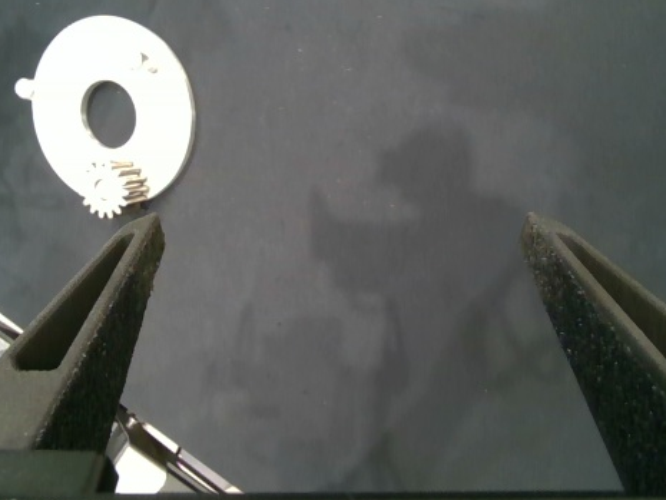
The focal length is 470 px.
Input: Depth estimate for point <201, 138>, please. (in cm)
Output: 33.8 cm
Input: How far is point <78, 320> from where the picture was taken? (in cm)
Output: 8.9 cm
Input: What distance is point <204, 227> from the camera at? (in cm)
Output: 35.4 cm
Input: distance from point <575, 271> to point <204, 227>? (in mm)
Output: 294 mm
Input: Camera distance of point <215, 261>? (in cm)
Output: 35.9 cm
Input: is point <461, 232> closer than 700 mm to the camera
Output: Yes
